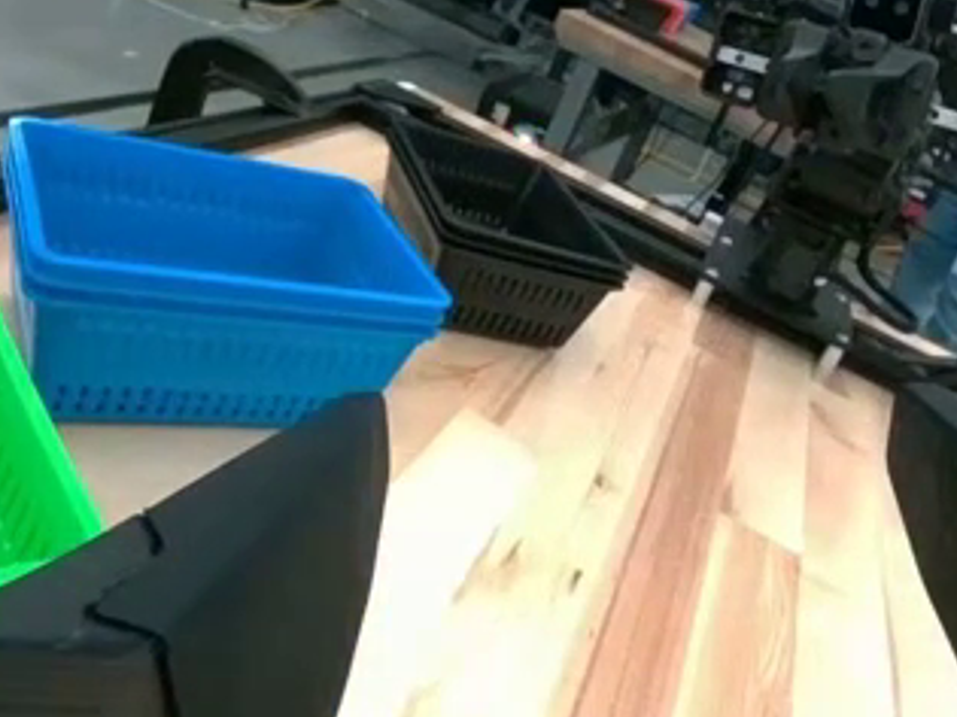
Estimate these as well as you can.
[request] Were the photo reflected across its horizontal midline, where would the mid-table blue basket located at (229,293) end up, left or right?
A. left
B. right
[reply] A
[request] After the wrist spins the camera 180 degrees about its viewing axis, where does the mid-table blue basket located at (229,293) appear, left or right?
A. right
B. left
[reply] A
